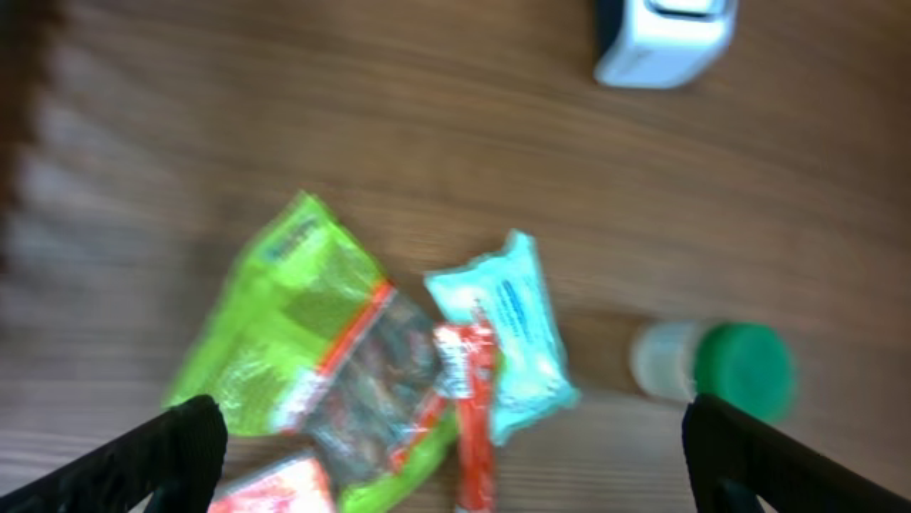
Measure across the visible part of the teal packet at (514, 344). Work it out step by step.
Actual span: about 11.5 cm
Edges: (478, 258), (545, 416)
Apparent span = sqrt((545 - 478)^2 + (416 - 258)^2) = 172 px
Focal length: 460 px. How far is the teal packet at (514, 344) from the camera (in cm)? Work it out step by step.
Distance = focal length * actual span / apparent span = 460 * 11.5 / 172 = 30.8 cm
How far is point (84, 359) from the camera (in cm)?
26.2
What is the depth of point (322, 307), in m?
0.278
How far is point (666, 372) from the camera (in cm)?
32.9
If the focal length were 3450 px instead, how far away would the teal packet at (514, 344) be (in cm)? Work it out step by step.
Distance = focal length * actual span / apparent span = 3450 * 11.5 / 172 = 230.7 cm
